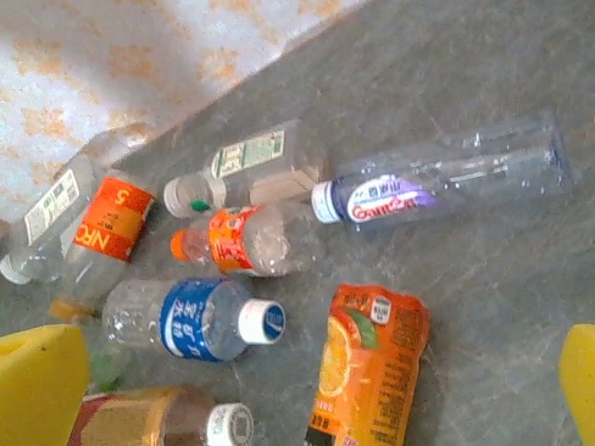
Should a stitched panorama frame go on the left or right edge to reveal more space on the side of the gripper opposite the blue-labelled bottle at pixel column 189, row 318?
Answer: right
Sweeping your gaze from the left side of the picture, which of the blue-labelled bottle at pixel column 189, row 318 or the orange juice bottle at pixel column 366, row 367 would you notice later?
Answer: the orange juice bottle
